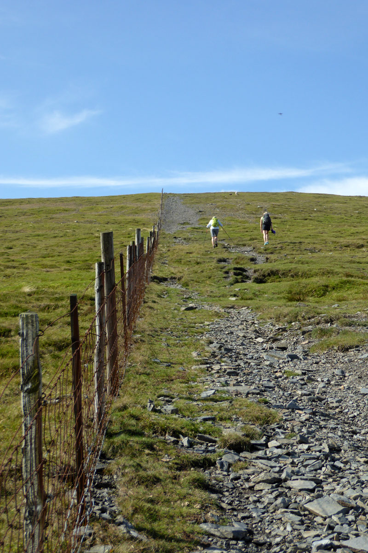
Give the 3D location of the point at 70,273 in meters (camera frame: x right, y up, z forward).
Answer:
(-6.42, 0.19, 25.72)

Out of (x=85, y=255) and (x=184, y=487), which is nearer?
(x=184, y=487)

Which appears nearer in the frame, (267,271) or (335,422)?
(335,422)

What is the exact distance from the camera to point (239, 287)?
2283 cm

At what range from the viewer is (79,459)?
16.1 feet

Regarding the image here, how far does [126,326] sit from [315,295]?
1183cm

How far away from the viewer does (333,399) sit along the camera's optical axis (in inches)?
356

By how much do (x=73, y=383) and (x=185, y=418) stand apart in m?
3.50

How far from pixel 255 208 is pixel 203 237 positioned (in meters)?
36.1

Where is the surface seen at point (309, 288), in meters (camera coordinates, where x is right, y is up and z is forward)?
(5.73, -0.54, 20.84)

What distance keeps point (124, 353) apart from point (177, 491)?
197 inches

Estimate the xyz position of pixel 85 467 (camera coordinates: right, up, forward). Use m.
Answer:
(-1.15, -2.24, 5.34)

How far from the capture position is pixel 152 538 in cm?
461

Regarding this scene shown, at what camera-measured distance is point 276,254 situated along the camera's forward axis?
1262 inches

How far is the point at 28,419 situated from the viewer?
11.5ft

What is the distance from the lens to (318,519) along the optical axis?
16.9ft

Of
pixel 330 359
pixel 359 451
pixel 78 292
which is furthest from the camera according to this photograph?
pixel 78 292

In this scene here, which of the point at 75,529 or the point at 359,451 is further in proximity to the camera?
the point at 359,451

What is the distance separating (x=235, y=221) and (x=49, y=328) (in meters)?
48.2

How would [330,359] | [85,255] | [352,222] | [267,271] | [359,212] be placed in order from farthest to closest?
[359,212], [352,222], [85,255], [267,271], [330,359]

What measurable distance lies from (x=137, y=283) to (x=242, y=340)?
3.95 metres

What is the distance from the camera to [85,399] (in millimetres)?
7441

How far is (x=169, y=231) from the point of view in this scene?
2002 inches
